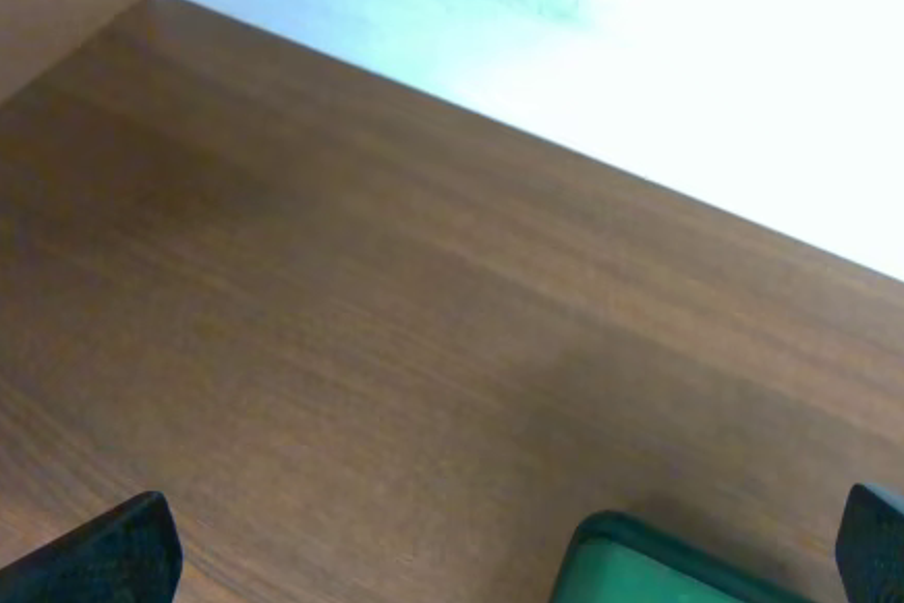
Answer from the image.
The along-axis distance from the fingertips to the green tray @ (x=652, y=601) works out to twenty centimetres.
Horizontally, the green tray @ (x=652, y=601) is offset from the gripper to the right.
The vertical component of the green tray @ (x=652, y=601)'s offset from the gripper axis, in the wrist image, is twenty-six centimetres down.
